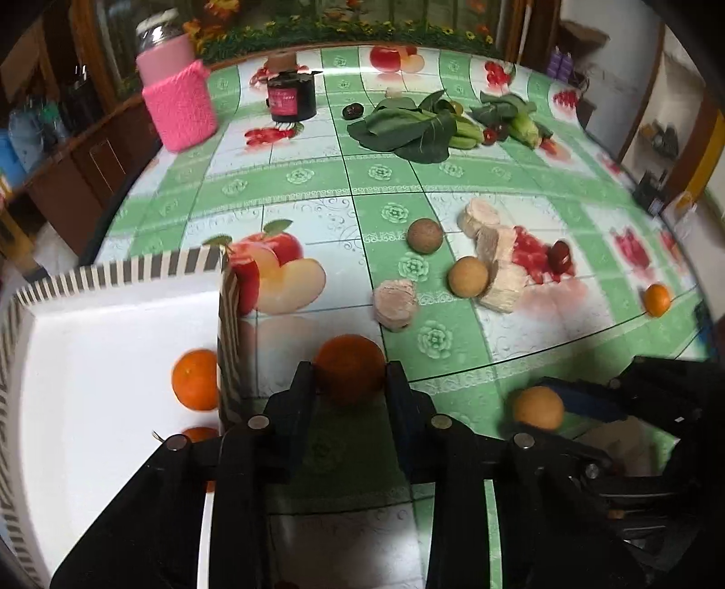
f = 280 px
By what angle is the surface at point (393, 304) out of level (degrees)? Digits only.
14
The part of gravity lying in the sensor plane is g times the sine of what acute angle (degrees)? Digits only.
31
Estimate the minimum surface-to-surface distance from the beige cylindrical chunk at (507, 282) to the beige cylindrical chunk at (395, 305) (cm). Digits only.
3.8
